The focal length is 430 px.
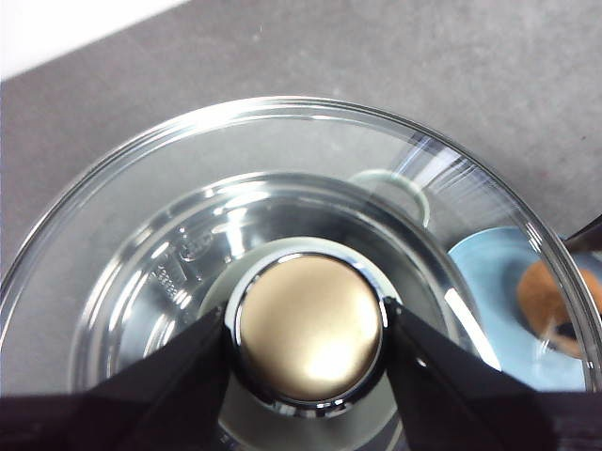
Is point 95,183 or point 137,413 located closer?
point 137,413

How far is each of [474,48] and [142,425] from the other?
66.9 centimetres

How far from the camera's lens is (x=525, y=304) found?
39.4cm

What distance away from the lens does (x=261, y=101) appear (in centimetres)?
19.7

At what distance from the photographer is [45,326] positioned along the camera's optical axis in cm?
39.1

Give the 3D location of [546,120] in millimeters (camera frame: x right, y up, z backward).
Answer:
(302, 134, -544)

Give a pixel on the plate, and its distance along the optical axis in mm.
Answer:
(490, 283), 424 mm

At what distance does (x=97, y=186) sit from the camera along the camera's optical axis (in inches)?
7.13

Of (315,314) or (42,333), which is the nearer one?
(315,314)

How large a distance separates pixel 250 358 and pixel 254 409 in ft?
0.08

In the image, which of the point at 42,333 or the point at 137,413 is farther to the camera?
the point at 42,333

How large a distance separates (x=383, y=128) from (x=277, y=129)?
1.053ft

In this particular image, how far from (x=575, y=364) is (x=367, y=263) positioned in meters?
0.37

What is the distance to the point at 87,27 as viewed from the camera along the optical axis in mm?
583

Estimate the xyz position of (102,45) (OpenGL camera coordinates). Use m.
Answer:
(-0.283, 0.249, -0.591)

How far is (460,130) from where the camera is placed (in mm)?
531

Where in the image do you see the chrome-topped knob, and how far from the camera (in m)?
[310,329], 0.108 m

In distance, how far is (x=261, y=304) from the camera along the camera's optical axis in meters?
0.11

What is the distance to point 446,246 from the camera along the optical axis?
1.465 feet
